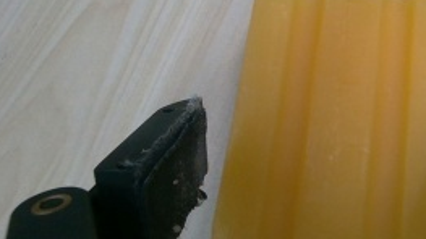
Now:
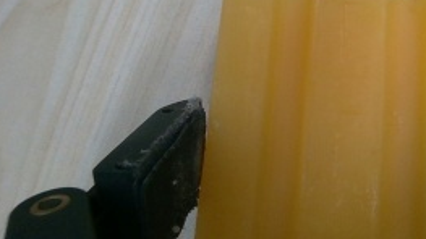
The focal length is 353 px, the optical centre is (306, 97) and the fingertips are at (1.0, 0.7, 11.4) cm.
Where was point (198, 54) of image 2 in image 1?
[230, 46]
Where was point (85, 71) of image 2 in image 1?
[137, 58]
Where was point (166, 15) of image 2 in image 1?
[206, 15]
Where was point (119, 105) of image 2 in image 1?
[163, 85]
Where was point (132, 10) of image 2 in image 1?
[179, 10]
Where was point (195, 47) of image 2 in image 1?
[228, 41]
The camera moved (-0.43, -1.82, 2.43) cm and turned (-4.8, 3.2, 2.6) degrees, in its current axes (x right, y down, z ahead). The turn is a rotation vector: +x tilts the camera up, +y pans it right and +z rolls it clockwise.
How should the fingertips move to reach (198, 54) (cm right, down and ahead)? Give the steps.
Same point in image 1: (230, 46)
Lens distortion: small
Corrected for the turn = (230, 46) rotated by (4.8, -3.2, -2.6) degrees = (205, 19)
Parallax in y = 19 - 54 = -35 px
Pixels from centre = 19 - 97 = -78 px
Depth = (focal length · move down - pixels from centre · move ahead) / parallax = (353 · (-1.82) - (-78) · 2.43) / (-35) = (-642.46 - (-189.54)) / (-35) = -452.92 / (-35) = 12.9 cm
Right of the camera = (x - centre x) · depth / focal length = (198 - 306) · 12.9 / 353 = -3.9 cm
Down from the camera = (y - centre y) · depth / focal length = (54 - 97) · 12.9 / 353 = -1.6 cm
Offset = (right, down, depth) - fingertips = (-3.9, -1.6, 12.9) - (1.0, 0.7, 11.4) = (-4.9, -2.3, 1.5) cm
Between the fingers? no
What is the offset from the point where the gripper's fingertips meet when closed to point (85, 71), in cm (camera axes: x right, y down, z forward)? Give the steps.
Same point in image 1: (137, 58)
Lens distortion: small
Corrected for the turn = (137, 58) rotated by (4.8, -3.2, -2.6) degrees = (107, 35)
Parallax in y = 35 - 71 = -36 px
Pixels from centre = 35 - 97 = -62 px
Depth = (focal length · move down - pixels from centre · move ahead) / parallax = (353 · (-1.82) - (-62) · 2.43) / (-36) = (-642.46 - (-150.66)) / (-36) = -491.8 / (-36) = 13.7 cm
Right of the camera = (x - centre x) · depth / focal length = (85 - 306) · 13.7 / 353 = -8.6 cm
Down from the camera = (y - centre y) · depth / focal length = (71 - 97) · 13.7 / 353 = -1.0 cm
Offset = (right, down, depth) - fingertips = (-8.6, -1.0, 13.7) - (1.0, 0.7, 11.4) = (-9.6, -1.7, 2.3) cm
Between the fingers? no
